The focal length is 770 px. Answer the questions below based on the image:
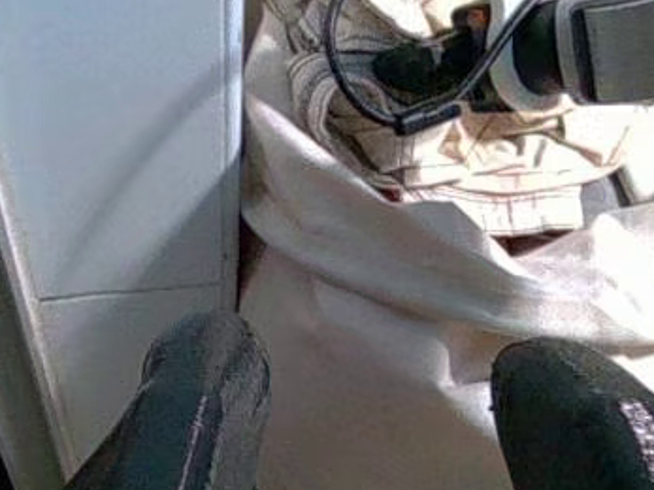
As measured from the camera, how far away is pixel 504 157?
0.456 metres

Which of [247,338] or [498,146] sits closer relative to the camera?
[247,338]

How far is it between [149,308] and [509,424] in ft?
1.268

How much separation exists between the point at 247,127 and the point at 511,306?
16.4 centimetres

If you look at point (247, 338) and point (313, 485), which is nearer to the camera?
point (247, 338)

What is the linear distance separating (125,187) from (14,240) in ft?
0.215

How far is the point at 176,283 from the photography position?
455 mm

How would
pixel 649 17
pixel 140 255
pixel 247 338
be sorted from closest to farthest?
pixel 247 338 < pixel 649 17 < pixel 140 255

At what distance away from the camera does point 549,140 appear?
47.3 cm

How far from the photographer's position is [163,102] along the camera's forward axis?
377mm

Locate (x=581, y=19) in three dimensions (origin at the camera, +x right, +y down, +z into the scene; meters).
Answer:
(0.113, -0.100, 0.351)

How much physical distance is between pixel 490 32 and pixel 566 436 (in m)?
0.335

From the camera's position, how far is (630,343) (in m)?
0.360

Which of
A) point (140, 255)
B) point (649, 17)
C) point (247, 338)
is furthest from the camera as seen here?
point (140, 255)

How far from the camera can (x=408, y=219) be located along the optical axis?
0.351 metres

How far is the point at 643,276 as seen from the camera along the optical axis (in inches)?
14.44

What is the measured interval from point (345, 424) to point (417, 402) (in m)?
0.050

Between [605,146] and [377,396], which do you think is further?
[605,146]

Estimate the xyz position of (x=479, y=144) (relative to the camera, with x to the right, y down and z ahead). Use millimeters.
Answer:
(88, -58, 451)

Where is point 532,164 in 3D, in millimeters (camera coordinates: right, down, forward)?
(121, -47, 460)

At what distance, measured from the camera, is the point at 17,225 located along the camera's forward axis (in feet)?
1.300

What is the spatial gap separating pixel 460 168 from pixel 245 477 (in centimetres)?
37.2

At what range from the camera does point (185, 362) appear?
83 mm
